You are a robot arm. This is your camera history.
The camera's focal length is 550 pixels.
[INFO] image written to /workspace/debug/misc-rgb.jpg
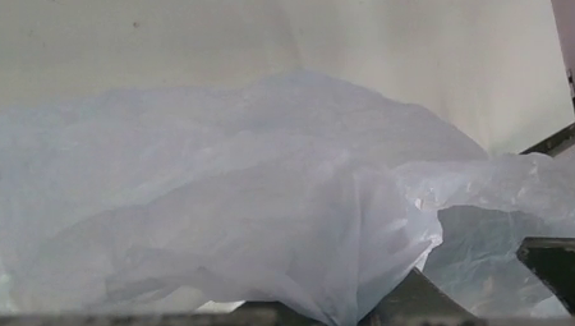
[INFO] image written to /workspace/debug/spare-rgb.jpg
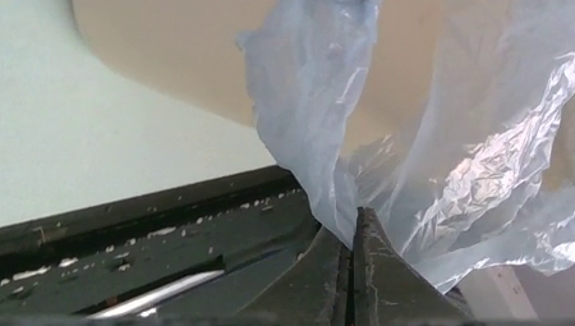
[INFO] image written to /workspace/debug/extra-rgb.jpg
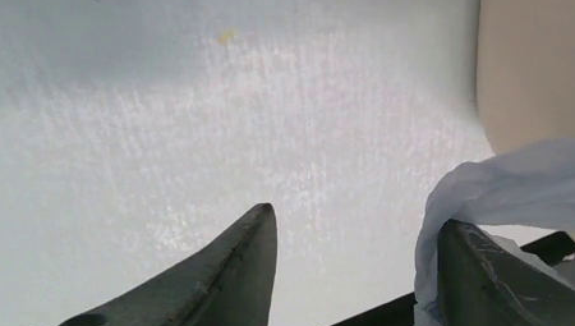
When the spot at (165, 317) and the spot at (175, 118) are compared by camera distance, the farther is the spot at (175, 118).
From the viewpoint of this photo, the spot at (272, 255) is 5.5 in away.
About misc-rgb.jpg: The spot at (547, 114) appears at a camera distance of 26.6 in.
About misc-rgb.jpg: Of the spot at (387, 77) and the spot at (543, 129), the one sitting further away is the spot at (543, 129).
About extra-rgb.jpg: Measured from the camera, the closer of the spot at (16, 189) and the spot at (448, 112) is the spot at (16, 189).
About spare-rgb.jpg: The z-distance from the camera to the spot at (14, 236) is 13.7 in.
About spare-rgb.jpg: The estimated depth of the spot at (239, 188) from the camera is 19.3 in.
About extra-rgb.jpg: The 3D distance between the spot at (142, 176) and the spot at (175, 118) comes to 0.9 in.
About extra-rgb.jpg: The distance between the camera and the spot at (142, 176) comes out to 7.2 in.
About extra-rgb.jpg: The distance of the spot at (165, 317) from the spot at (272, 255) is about 2.5 in.
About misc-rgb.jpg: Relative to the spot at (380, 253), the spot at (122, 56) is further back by 12.7 in.
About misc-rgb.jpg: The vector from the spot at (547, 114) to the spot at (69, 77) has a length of 22.0 in.
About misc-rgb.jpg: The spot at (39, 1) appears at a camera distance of 15.8 in.
